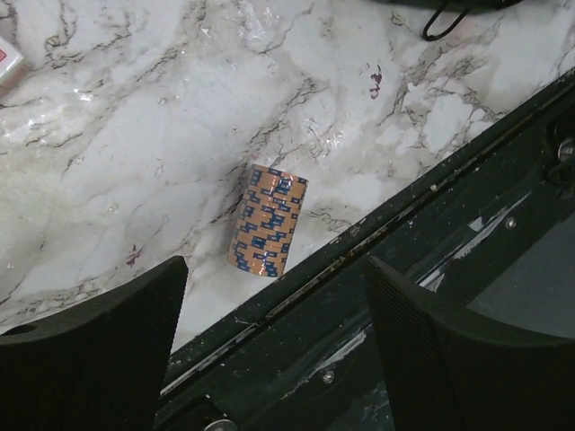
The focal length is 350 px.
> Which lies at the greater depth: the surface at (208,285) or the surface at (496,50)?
the surface at (496,50)
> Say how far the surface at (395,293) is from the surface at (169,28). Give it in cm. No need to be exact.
about 21cm
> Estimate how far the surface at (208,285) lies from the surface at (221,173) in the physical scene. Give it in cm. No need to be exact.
about 8cm
